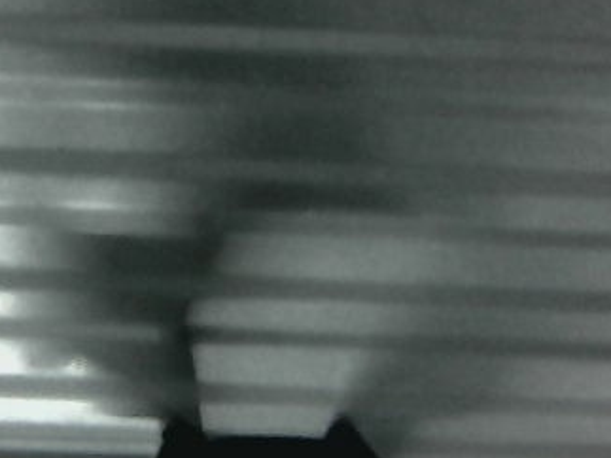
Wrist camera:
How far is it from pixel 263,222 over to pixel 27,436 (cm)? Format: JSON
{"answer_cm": 5.7}
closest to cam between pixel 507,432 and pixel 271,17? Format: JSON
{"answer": "pixel 271,17"}
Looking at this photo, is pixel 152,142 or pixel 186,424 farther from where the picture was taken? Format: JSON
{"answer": "pixel 186,424"}
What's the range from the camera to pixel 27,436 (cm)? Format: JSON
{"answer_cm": 15.0}
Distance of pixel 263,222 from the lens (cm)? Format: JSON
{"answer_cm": 13.8}
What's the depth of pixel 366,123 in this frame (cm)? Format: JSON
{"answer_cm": 13.3}
